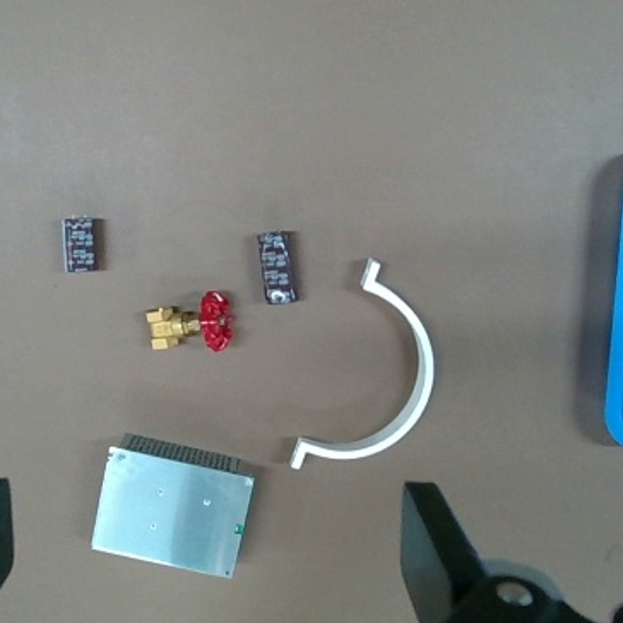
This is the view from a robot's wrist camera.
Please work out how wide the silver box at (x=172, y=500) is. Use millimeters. 129 mm.
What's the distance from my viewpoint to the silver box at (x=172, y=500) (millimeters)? 580 mm.
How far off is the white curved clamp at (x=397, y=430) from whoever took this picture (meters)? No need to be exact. 0.58 m.
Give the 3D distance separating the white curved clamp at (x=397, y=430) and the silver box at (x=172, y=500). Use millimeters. 207 mm.
